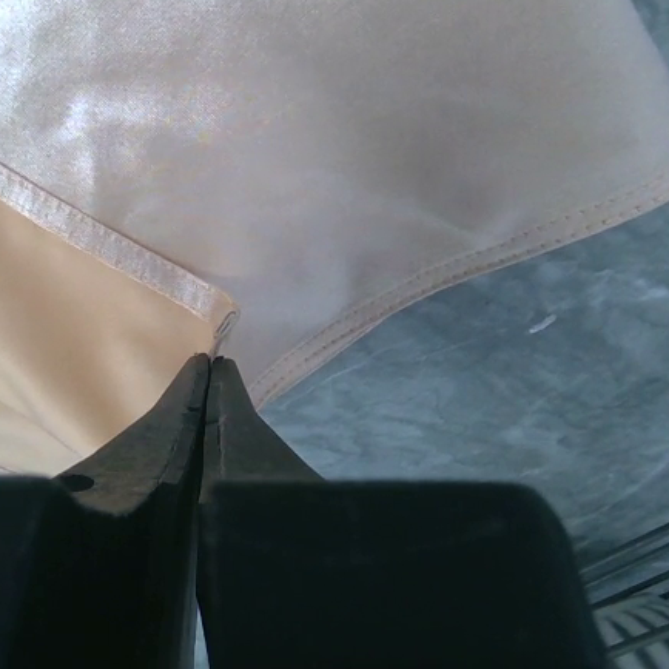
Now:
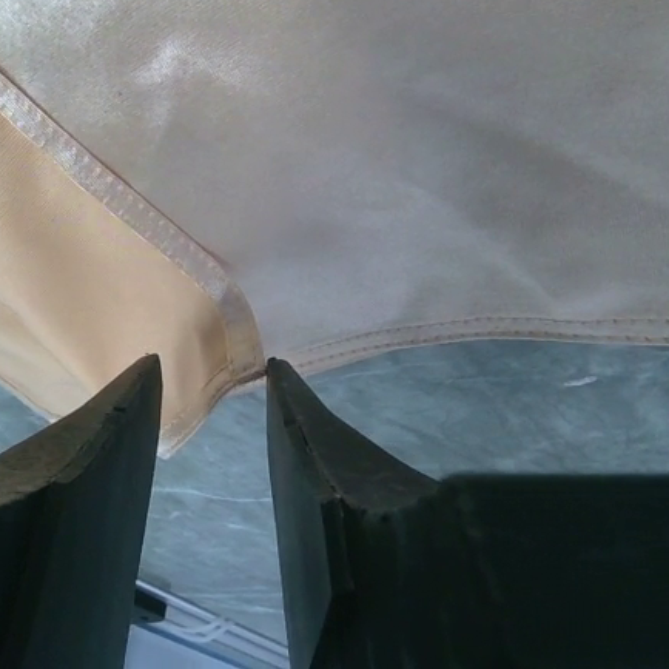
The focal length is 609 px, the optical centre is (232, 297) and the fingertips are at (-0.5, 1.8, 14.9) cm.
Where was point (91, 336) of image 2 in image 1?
[81, 386]
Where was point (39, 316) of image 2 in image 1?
[24, 382]
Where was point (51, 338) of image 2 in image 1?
[40, 401]
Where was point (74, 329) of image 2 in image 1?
[62, 383]
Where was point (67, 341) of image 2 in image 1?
[54, 401]
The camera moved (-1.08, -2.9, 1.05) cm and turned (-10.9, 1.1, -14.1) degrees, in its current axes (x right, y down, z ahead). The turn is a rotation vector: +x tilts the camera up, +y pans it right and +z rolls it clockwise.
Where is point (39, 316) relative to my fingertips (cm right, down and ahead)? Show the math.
In image 1: (24, 382)
Lens distortion: small
Corrected for the turn = (24, 382) rotated by (10.9, -1.1, 14.1) degrees = (11, 212)
Disparity in y = 212 − 316 = -104 px
Pixels from centre = 212 − 297 = -85 px
Depth = (focal length × move down − pixels from centre × move ahead) ÷ disparity = (609 × (-2.9) − (-85) × 1.05) ÷ (-104) = (-1766.1 − (-89.25)) ÷ (-104) = -1676.85 ÷ (-104) = 16.1 cm
Right of the camera = (x − centre x) × depth ÷ focal length = (39 − 232) × 16.1 ÷ 609 = -5.1 cm
Down from the camera = (y − centre y) × depth ÷ focal length = (316 − 297) × 16.1 ÷ 609 = 0.5 cm
Offset = (right, down, depth) − fingertips = (-5.1, 0.5, 16.1) − (-0.5, 1.8, 14.9) = (-4.6, -1.3, 1.2) cm
Between the fingers? no
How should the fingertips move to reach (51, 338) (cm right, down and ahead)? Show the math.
In image 1: (40, 401)
Lens distortion: small
Corrected for the turn = (40, 401) rotated by (10.9, -1.1, 14.1) degrees = (23, 234)
Disparity in y = 234 − 338 = -104 px
Pixels from centre = 234 − 297 = -63 px
Depth = (focal length × move down − pixels from centre × move ahead) ÷ disparity = (609 × (-2.9) − (-63) × 1.05) ÷ (-104) = (-1766.1 − (-66.15)) ÷ (-104) = -1699.95 ÷ (-104) = 16.3 cm
Right of the camera = (x − centre x) × depth ÷ focal length = (51 − 232) × 16.3 ÷ 609 = -4.8 cm
Down from the camera = (y − centre y) × depth ÷ focal length = (338 − 297) × 16.3 ÷ 609 = 1.1 cm
Offset = (right, down, depth) − fingertips = (-4.8, 1.1, 16.3) − (-0.5, 1.8, 14.9) = (-4.3, -0.7, 1.4) cm
Between the fingers? maybe
